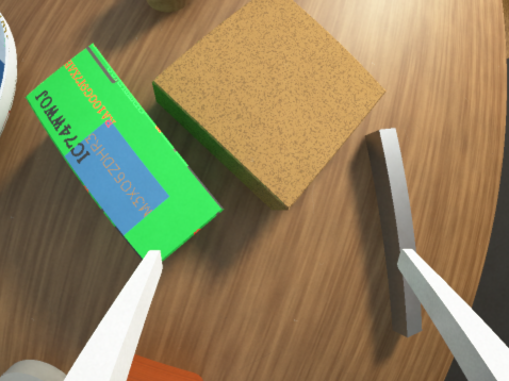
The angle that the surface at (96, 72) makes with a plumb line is 90 degrees.
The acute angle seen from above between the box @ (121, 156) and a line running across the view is 50 degrees.
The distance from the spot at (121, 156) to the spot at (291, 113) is 0.08 m.
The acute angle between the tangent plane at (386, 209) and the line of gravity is 0 degrees.
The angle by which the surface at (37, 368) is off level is 90 degrees.
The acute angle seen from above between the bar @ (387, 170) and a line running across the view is 79 degrees.
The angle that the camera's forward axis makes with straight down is 13 degrees.
